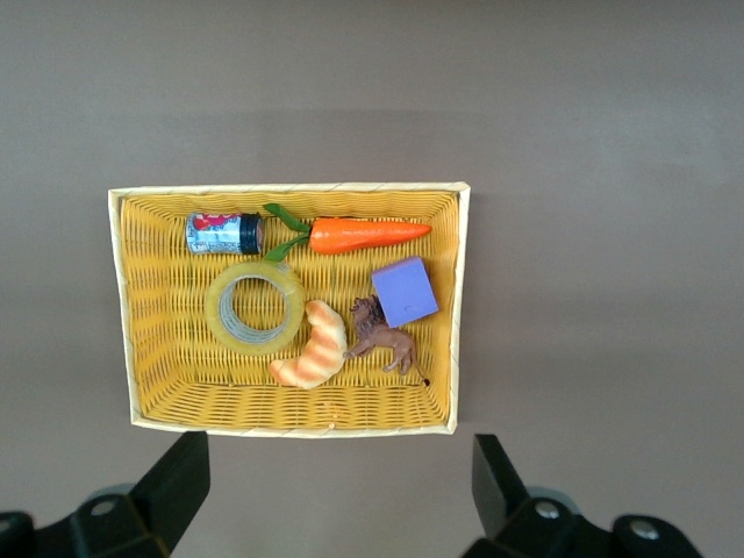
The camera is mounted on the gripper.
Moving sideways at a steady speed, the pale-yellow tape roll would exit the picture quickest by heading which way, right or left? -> Left
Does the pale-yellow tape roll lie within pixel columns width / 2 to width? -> No
